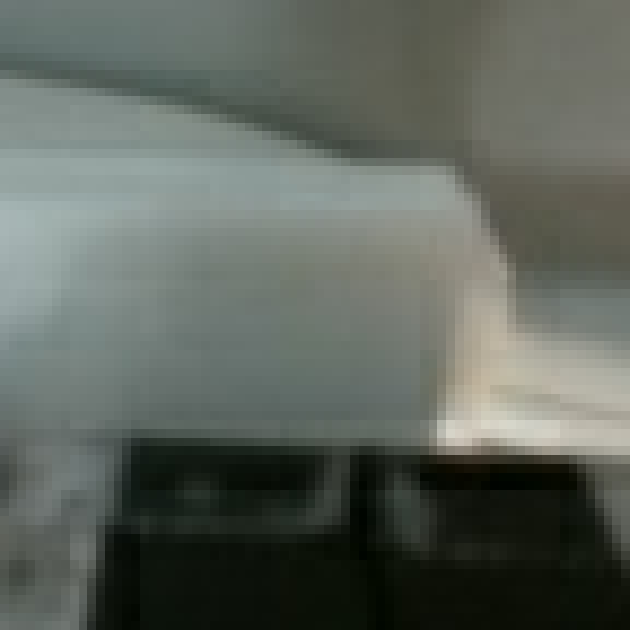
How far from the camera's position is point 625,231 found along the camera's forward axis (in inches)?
3.06

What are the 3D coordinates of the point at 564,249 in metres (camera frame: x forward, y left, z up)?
(0.078, -0.015, 0.004)

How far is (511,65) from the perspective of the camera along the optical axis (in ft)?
0.24

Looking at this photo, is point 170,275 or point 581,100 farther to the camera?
point 581,100

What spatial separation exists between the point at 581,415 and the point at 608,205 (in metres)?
0.01

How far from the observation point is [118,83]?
0.07 m

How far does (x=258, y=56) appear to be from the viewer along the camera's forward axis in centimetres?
7.2

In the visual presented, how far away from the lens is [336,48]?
72 millimetres

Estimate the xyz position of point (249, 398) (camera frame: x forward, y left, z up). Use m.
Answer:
(0.056, 0.003, -0.004)

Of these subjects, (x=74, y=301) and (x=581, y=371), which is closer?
(x=74, y=301)

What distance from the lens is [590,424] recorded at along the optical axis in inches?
2.96

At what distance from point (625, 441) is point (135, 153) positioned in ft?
0.11

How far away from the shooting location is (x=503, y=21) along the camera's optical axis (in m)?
0.07

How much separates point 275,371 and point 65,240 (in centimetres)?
1.0

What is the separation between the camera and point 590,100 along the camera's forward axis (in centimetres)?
7.4

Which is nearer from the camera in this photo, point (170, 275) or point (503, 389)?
point (170, 275)

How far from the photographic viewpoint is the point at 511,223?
77mm

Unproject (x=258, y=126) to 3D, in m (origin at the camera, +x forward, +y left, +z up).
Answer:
(0.073, 0.003, 0.010)

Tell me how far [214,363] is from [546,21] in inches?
1.17
